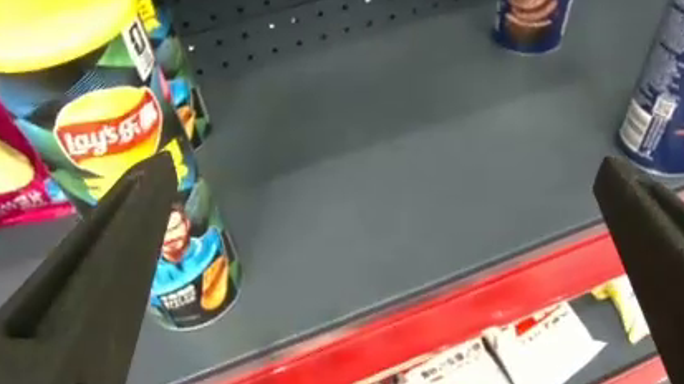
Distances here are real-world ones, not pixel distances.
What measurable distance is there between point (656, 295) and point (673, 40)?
1.009 ft

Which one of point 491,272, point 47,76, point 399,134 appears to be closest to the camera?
point 47,76

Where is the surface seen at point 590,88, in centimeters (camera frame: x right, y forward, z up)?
(21.2, 45.9, 8.8)

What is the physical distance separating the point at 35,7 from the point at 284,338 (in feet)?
0.71

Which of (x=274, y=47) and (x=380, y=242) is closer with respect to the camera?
(x=380, y=242)

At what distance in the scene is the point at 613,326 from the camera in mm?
755

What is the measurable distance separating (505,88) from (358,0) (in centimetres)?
16.7

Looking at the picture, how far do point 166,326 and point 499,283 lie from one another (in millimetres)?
215

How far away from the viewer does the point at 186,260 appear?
29.9 centimetres

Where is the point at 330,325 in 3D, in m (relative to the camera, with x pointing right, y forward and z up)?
(-0.007, 0.332, -0.082)

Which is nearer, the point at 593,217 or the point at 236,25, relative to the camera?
the point at 593,217

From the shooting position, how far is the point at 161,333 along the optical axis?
1.112 feet

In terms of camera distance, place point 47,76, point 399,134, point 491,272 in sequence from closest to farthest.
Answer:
point 47,76 → point 491,272 → point 399,134

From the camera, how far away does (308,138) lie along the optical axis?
452 millimetres

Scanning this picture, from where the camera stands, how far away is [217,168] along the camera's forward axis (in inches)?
17.29

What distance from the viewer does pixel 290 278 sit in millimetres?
359

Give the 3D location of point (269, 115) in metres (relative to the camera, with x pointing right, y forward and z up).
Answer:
(-0.063, 0.477, 0.067)

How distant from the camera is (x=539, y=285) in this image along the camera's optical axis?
1.206ft

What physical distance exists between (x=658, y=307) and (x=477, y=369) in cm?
62.8

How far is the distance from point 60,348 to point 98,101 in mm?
161

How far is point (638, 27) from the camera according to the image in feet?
1.68

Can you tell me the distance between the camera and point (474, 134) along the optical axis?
0.44 meters

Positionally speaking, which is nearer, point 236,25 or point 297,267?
point 297,267
